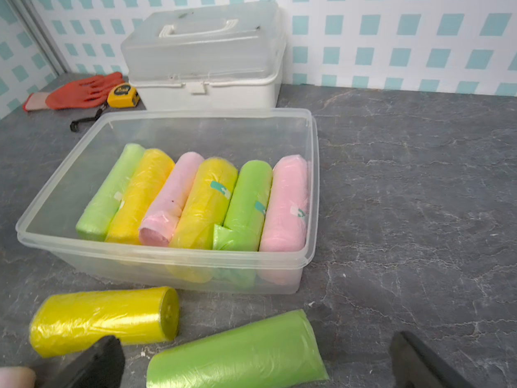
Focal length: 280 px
fingertip-to-storage box at (241,136) distance: 0.321 m
sideways and up-down fingertip shift to the green roll at (258,358): 0.002 m to the right, then 0.123 m down
fingertip plane to the yellow roll at (137,316): 0.122 m
L/R offset from the gripper to the pink roll at (159,223): 0.108 m to the left
lateral correction for the yellow roll at (137,316): 0.110 m to the left
